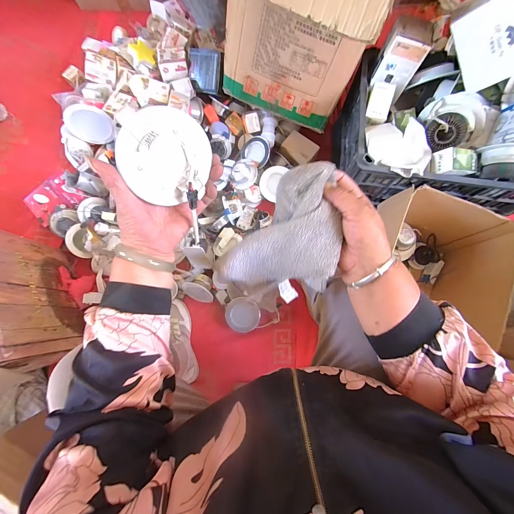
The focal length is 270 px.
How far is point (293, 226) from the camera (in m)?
0.279
